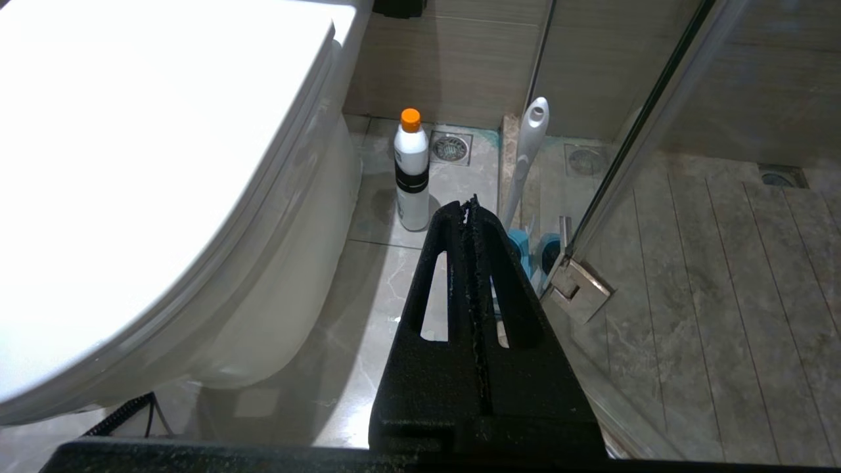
Query: open gripper how much for the cleaner at 412,171? (Unit: mm) A rough figure will do. Reply in plain English.
Result: The estimated width of the cleaner at 412,171 is 62 millimetres.
Query: Estimate depth: the metal hinge at 581,290. (Unit: mm) A rough figure will do. Reply in plain English.
Result: From the viewpoint of this photo, the metal hinge at 581,290 is 475 millimetres away.
Query: Report the depth value at the cleaner at 412,171. (Unit: mm) A rough figure will do. Reply in plain English.
Result: The cleaner at 412,171 appears at a camera distance of 748 millimetres.
